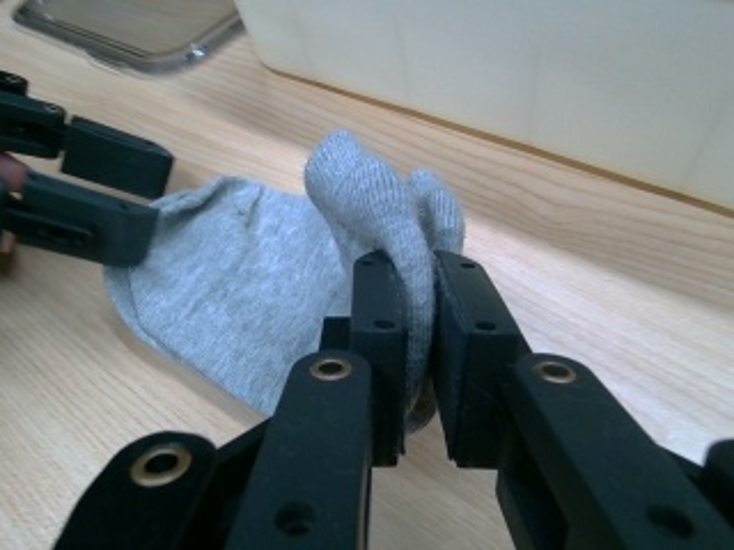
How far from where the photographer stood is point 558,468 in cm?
5.6

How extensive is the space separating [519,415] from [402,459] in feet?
0.261

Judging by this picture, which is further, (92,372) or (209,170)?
(209,170)

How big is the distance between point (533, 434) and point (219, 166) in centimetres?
20.2

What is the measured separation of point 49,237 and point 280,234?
0.251 ft

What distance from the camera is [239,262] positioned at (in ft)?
0.604

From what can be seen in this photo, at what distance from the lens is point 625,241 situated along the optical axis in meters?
0.170

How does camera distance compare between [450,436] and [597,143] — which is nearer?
[450,436]

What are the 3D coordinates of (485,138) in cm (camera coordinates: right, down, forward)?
(5.0, -5.8, 21.2)

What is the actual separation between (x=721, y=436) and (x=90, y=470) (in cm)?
18.0

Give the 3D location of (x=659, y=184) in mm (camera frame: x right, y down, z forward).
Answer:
(104, -32, 175)

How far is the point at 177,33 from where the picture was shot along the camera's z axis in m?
0.314

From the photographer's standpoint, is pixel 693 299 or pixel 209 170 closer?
pixel 693 299

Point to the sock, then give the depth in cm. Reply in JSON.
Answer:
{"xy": [221, 285], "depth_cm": 18.0}

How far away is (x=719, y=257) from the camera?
0.528 feet

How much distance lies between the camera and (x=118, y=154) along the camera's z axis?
19.6 cm

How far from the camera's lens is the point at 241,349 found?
0.164m

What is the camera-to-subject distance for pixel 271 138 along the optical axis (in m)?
0.237
